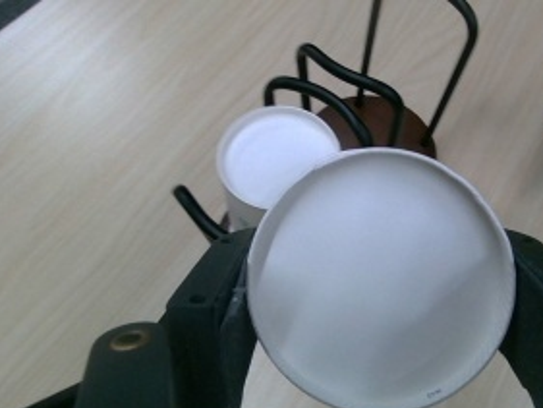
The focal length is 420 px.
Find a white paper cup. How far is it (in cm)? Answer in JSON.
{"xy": [279, 140], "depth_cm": 18.7}
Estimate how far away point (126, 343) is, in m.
0.066
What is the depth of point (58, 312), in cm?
28.4
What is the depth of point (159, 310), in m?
0.287
